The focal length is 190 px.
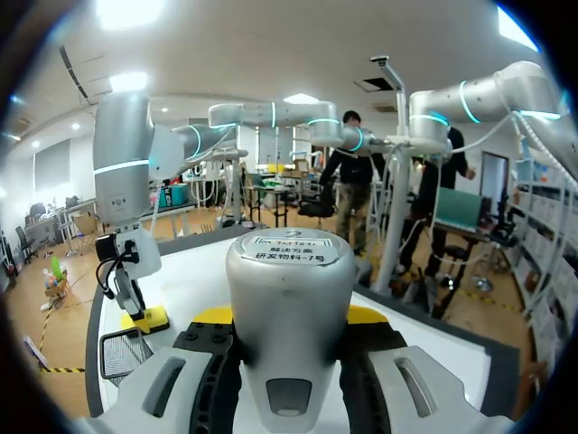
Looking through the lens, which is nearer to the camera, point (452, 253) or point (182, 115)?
point (452, 253)

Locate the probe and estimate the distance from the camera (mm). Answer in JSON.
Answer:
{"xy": [289, 289], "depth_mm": 60}

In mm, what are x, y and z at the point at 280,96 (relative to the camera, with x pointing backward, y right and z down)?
(-3535, -295, -2810)

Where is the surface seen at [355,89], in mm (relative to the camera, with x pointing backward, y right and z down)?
(-2895, 1188, -2586)

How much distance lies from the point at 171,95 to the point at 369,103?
167.32 inches

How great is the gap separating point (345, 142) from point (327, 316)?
81.5cm

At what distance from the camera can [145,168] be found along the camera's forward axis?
0.677 feet

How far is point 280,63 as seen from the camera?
2.11 m

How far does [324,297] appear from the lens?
0.06m

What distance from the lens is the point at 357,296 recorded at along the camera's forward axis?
16.32 inches

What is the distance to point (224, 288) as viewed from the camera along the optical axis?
1.425 ft

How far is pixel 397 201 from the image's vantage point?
3.038ft

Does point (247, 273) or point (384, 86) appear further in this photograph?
point (384, 86)

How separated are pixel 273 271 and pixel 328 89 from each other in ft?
13.39

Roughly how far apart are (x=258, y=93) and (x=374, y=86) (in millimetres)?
2343

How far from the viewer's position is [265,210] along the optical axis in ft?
13.69

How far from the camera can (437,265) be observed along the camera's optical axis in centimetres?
153.6

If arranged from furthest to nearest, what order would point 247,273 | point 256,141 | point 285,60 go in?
point 256,141, point 285,60, point 247,273
